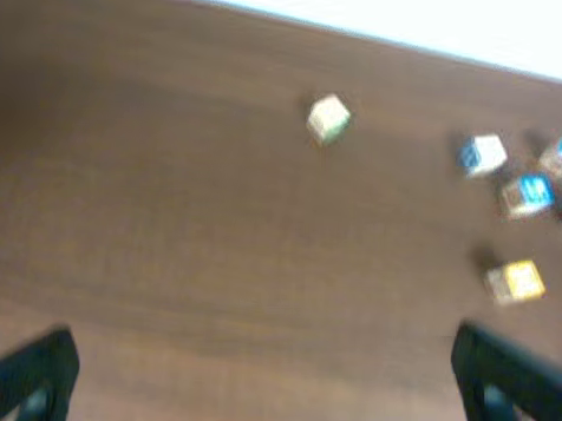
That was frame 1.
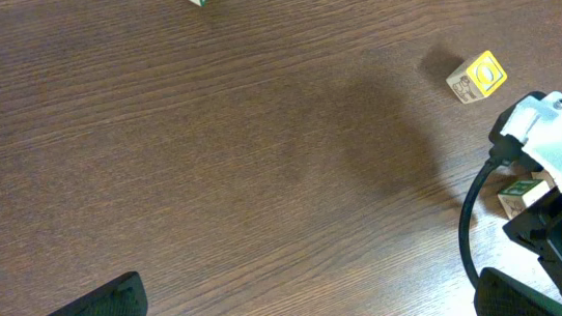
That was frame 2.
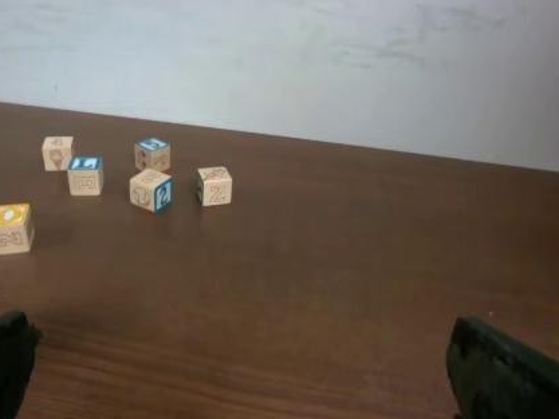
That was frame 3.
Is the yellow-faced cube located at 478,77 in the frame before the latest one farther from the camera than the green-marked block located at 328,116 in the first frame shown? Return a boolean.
false
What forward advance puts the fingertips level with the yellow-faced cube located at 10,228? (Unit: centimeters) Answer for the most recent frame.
23
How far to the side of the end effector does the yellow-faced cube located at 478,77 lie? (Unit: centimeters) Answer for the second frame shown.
right: 14
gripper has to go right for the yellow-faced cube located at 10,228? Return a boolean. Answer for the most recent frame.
false
